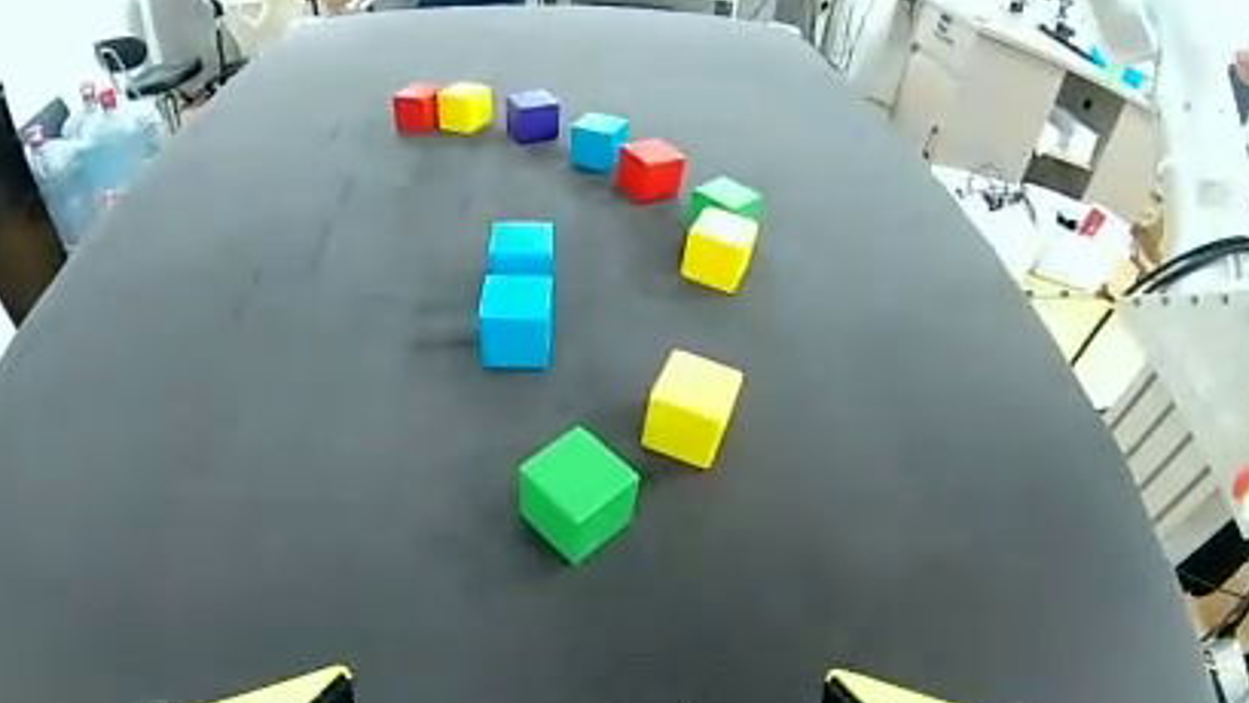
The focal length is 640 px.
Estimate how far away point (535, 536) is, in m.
0.237
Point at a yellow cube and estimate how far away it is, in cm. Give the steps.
Pixel: (694, 392)
Endpoints: (671, 458), (706, 363)
Size in the image = sqrt((706 - 671)^2 + (458 - 363)^2) = 101 px
Real size: about 4.0 cm
Distance = focal length * real size / size in the image = 640 * 4.0 / 101 = 25.3 cm
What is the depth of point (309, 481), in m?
0.245
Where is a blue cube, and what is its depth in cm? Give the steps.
Pixel: (517, 307)
Endpoints: (516, 276), (516, 368)
Size in the image = 368 - 276 = 92 px
Real size: about 4.1 cm
Distance = focal length * real size / size in the image = 640 * 4.1 / 92 = 28.5 cm
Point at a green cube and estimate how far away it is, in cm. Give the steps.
Pixel: (578, 490)
Endpoints: (539, 529), (615, 454)
Size in the image = sqrt((615 - 539)^2 + (529 - 454)^2) = 107 px
Real size: about 3.7 cm
Distance = focal length * real size / size in the image = 640 * 3.7 / 107 = 22.1 cm
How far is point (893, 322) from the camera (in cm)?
33.2
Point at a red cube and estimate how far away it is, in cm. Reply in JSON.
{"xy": [655, 163], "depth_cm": 36.4}
